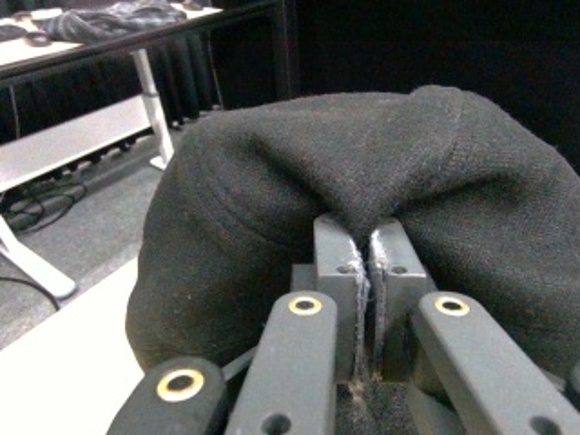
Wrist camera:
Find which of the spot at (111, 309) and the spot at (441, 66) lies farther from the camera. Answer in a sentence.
The spot at (441, 66), it's more distant.
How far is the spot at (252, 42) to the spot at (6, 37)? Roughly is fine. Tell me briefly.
Just about 0.8 m.
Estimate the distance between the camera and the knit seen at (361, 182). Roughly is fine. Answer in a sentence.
The depth is 0.1 m.
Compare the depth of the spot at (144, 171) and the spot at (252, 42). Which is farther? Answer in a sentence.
The farther one is the spot at (144, 171).
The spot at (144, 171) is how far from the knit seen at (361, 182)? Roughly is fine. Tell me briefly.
Roughly 2.1 m in a straight line.
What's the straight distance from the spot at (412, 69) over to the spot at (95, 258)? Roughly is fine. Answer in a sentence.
That's roughly 1.4 m.
